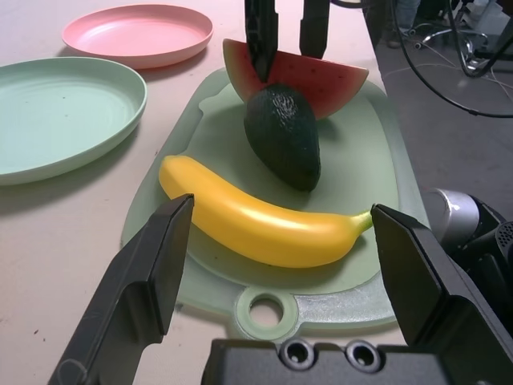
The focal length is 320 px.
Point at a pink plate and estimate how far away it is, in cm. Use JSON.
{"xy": [141, 36], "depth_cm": 45.4}
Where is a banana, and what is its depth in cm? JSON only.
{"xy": [271, 234], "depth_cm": 18.7}
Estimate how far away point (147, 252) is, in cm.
8.7
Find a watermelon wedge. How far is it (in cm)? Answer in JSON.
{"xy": [329, 84], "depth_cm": 27.3}
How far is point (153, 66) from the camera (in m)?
0.381
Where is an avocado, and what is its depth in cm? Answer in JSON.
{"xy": [280, 127], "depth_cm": 23.2}
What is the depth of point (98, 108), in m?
0.323
